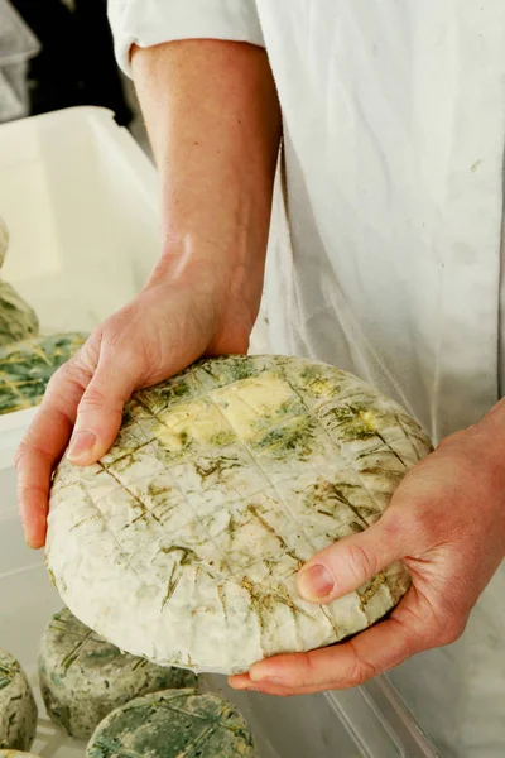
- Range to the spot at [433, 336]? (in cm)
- 88.3 cm
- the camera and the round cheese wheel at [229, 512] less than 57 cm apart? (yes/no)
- no
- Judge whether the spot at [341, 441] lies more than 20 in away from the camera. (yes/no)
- yes
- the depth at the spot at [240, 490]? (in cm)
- 78.0 cm
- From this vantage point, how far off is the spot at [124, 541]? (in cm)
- 76.3 cm
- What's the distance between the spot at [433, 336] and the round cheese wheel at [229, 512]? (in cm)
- 19.6 cm
